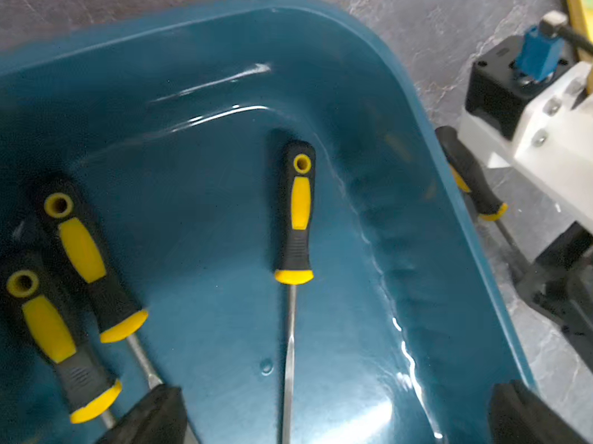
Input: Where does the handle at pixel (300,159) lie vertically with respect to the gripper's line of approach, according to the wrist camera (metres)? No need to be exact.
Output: 0.02 m up in the tool frame.
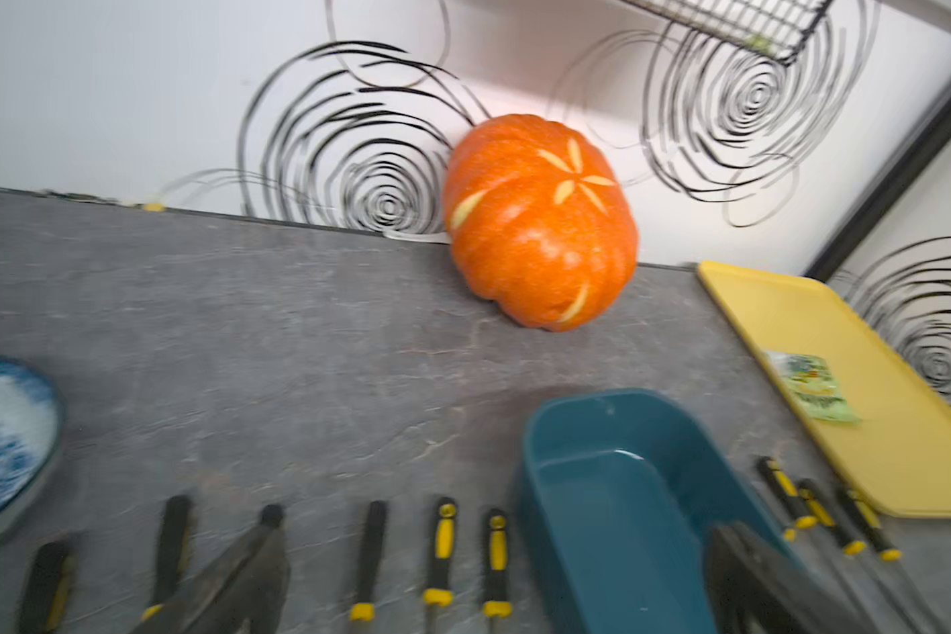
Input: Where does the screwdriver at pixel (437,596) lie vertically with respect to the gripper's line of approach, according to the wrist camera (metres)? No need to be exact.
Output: 0.19 m down in the tool frame.
